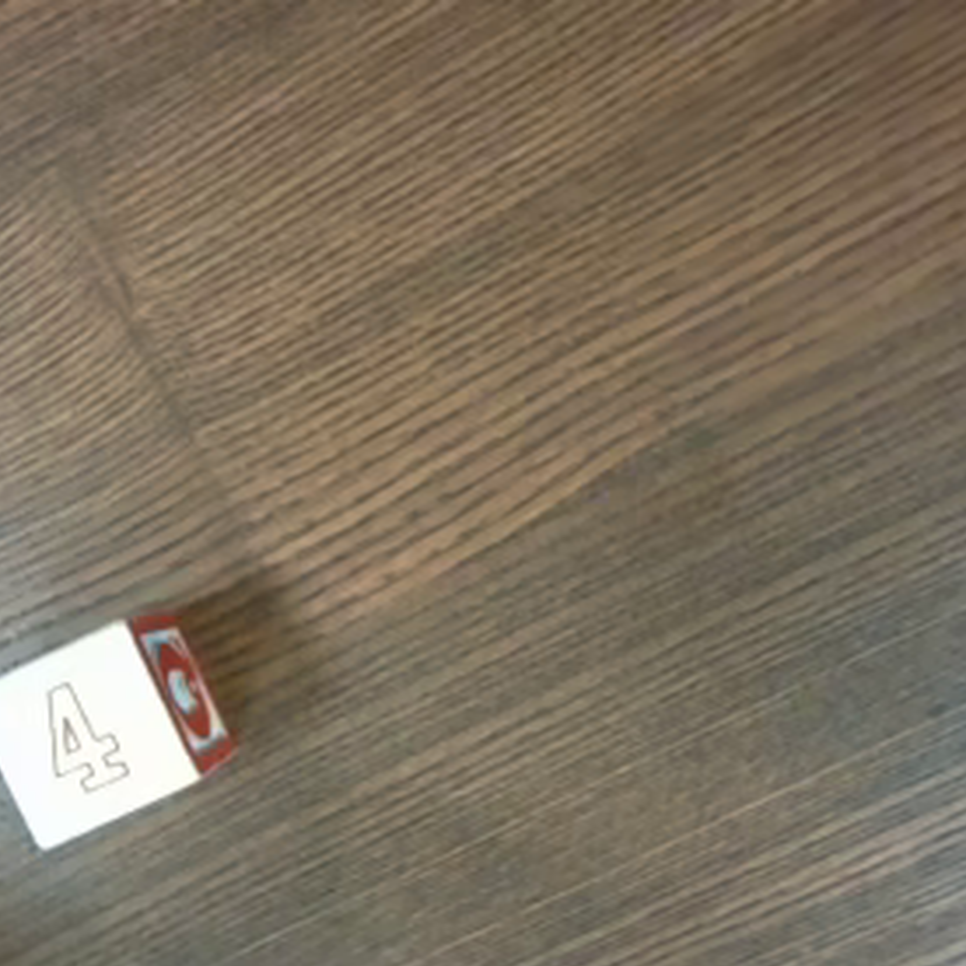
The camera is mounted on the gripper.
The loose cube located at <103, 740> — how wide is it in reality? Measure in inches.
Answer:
Around 1.4 inches.
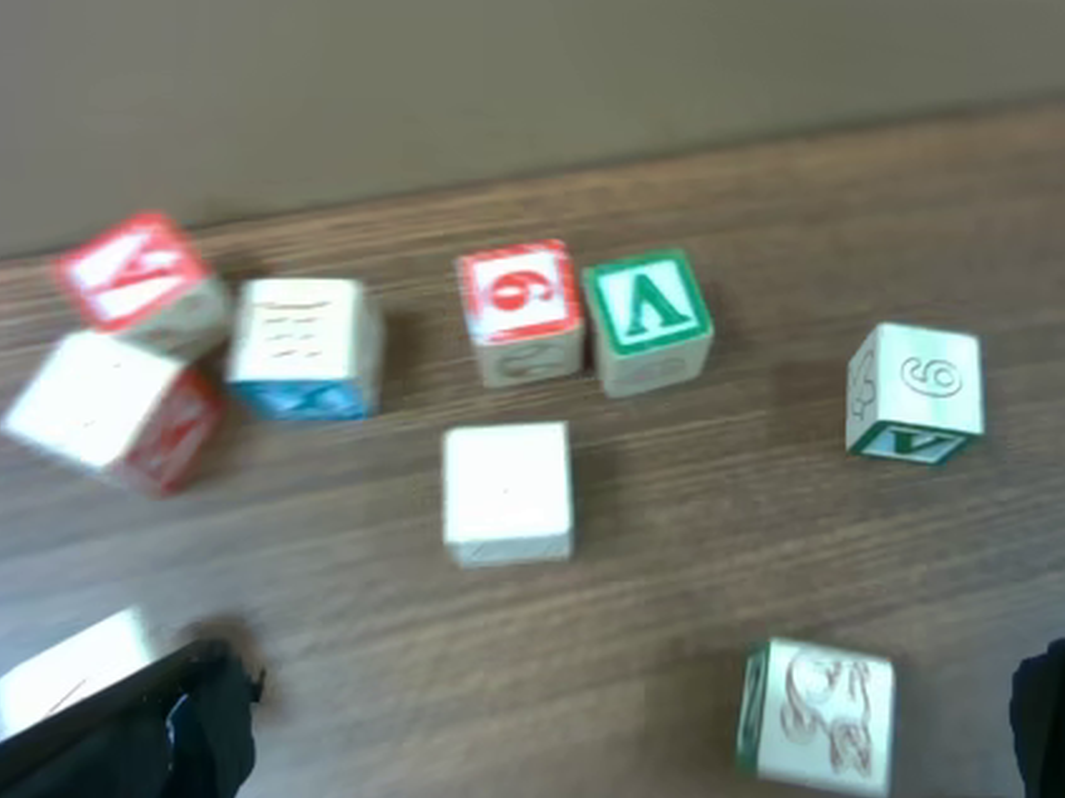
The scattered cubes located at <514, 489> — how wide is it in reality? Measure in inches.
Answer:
Around 1.3 inches.
